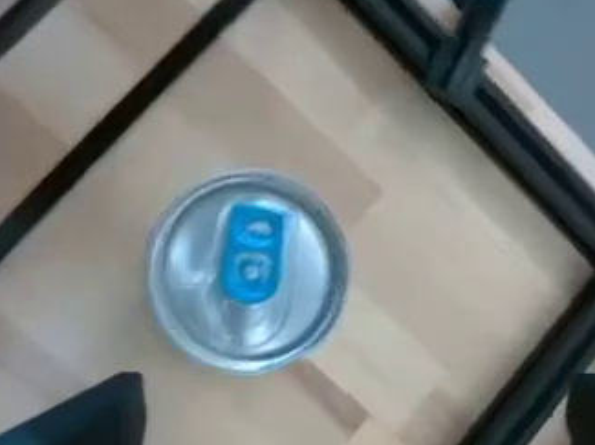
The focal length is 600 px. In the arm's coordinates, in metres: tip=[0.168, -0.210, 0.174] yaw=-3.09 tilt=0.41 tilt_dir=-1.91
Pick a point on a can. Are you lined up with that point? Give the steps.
Can: at (248, 246)
Spot straight below the gripper: (275, 348)
Error right in the picture ≈ -0.021 m
Error up in the picture ≈ 0.034 m
Picture right, in the arm's axes = (cos(yaw), sin(yaw)) = (cos(-3.09), sin(-3.09)) = (-0.999, -0.052)
Picture up, in the arm's axes = (-sin(yaw), cos(yaw)) = (0.052, -0.999)
Move = error right · picture right + error up · picture up = -0.021 · (-0.999, -0.052) + 0.034 · (0.052, -0.999) = (0.023, -0.033) m
Target = tip + move = (0.168, -0.210) + (0.023, -0.033) = (0.191, -0.243) m
Distance to move = √(0.023² + (-0.033)²) = 0.040 m
Lined up (within 0.02 m)? 0.040 ≥ 0.02, so no
